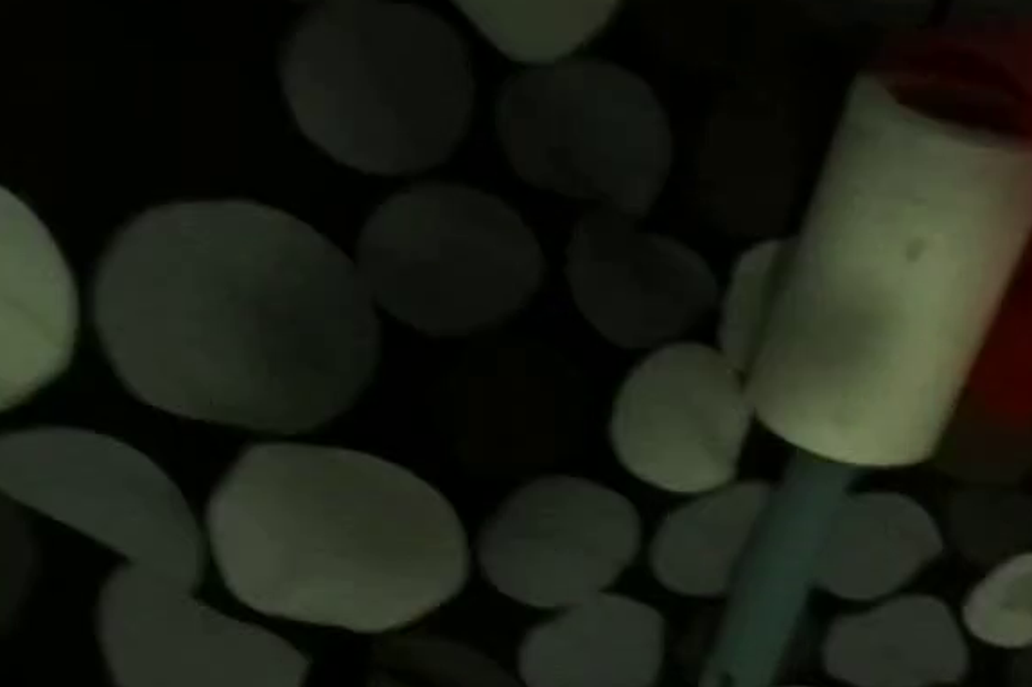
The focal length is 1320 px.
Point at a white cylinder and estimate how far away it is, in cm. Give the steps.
Pixel: (927, 205)
Endpoints: (829, 457), (956, 123)
Size in the image = √((956 − 829)² + (457 − 123)²) = 357 px
True size ≈ 9.9 cm
Distance = focal length × true size ÷ size in the image = 1320 × 9.9 ÷ 357 = 36.6 cm
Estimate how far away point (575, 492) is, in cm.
43.8
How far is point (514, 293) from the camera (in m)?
0.405
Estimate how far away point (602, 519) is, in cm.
44.3
